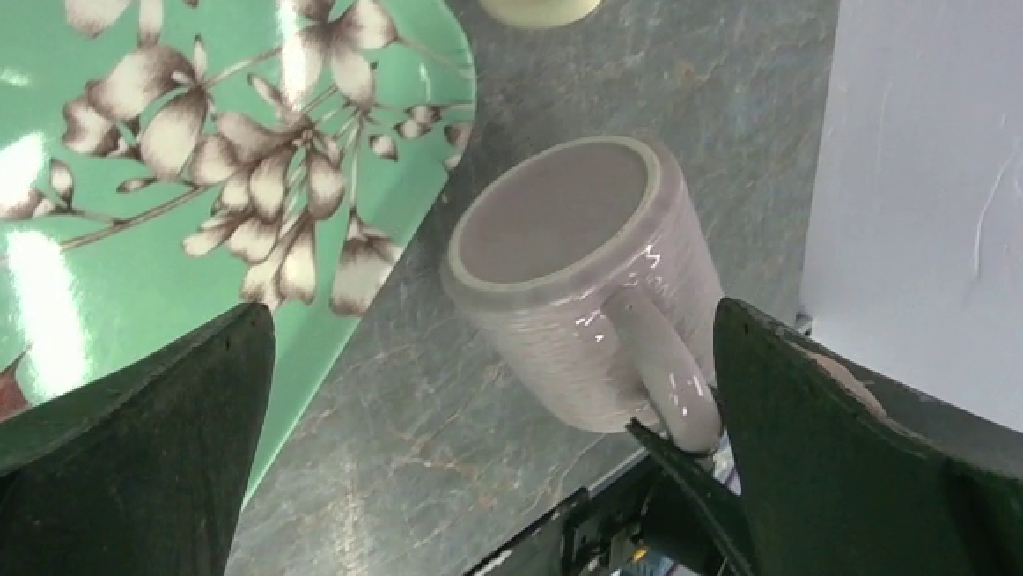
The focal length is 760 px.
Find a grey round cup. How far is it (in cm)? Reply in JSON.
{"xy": [578, 270], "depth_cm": 26.4}
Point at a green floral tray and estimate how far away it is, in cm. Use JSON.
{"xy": [111, 83], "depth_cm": 23.0}
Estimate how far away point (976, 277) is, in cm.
65.6
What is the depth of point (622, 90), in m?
0.437
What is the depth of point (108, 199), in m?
0.236
